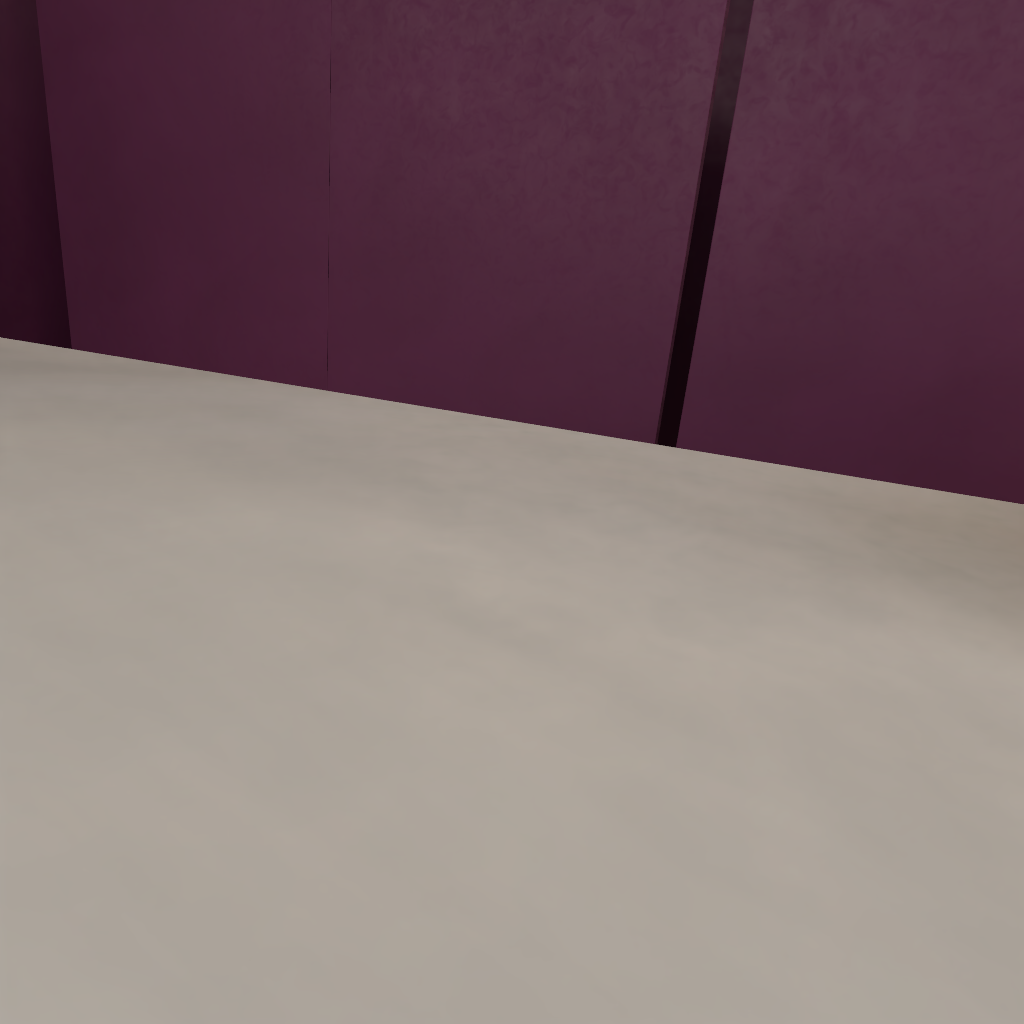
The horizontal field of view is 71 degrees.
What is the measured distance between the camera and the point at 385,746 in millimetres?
191

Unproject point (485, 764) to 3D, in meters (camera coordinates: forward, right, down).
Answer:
(0.188, -0.007, 0.066)

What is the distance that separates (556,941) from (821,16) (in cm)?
172.7

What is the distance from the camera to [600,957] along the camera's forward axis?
5.43 inches

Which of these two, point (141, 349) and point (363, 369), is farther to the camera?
point (141, 349)

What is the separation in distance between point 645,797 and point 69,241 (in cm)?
248.6

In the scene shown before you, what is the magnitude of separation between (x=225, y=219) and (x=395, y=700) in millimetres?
2036

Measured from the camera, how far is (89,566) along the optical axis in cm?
27.4

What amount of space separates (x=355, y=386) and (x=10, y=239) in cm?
127.9

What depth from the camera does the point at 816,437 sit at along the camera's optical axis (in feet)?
5.259

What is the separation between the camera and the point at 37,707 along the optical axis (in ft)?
0.631

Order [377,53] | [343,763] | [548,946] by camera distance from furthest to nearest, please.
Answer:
[377,53], [343,763], [548,946]

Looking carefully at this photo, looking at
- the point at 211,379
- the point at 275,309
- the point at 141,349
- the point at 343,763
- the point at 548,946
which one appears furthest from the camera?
the point at 141,349

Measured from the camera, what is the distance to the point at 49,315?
7.872ft

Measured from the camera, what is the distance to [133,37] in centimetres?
185.3

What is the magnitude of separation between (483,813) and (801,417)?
159.7cm

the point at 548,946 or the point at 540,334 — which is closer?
the point at 548,946

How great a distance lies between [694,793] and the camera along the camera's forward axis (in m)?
0.185

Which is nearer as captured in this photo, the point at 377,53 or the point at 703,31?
the point at 703,31

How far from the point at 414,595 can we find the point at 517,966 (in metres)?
0.157

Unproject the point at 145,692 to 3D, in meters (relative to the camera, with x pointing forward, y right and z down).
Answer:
(0.203, -0.104, 0.051)

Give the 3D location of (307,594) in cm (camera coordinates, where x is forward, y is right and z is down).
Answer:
(26.9, -7.7, 3.1)

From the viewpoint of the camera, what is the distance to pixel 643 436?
5.660 feet
